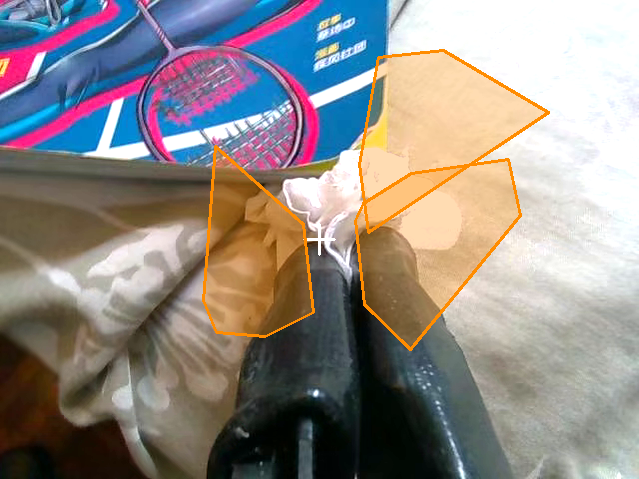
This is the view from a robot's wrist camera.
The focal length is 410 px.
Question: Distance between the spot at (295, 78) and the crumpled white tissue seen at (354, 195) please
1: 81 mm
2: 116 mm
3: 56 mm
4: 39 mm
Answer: 4

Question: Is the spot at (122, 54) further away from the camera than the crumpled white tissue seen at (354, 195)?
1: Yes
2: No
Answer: 1

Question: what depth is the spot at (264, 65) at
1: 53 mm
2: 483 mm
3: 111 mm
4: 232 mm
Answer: 3

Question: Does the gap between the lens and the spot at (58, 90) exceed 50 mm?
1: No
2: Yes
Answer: 2

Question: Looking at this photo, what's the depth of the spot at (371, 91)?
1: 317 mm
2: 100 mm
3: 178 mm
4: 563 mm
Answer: 2

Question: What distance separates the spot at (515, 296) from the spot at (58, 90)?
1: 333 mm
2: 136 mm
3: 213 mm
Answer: 2

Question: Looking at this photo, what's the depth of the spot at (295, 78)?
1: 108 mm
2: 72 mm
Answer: 1

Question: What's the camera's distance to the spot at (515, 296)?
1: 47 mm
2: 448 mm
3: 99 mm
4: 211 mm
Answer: 3

